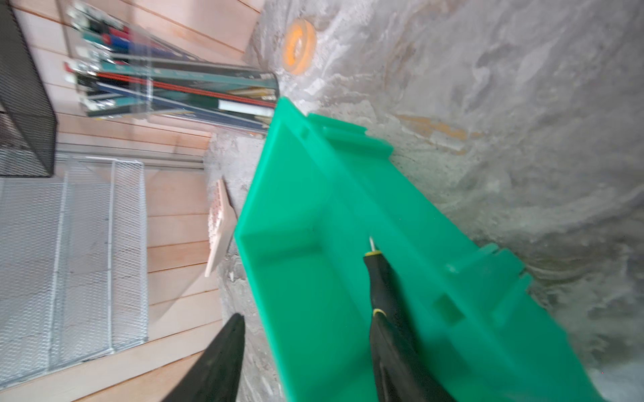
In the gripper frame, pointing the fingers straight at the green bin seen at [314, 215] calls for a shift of 0.8 cm right and 2.4 cm down.
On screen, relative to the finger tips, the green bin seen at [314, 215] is higher.
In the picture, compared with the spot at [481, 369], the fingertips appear higher.
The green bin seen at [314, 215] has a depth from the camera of 21.5 cm.
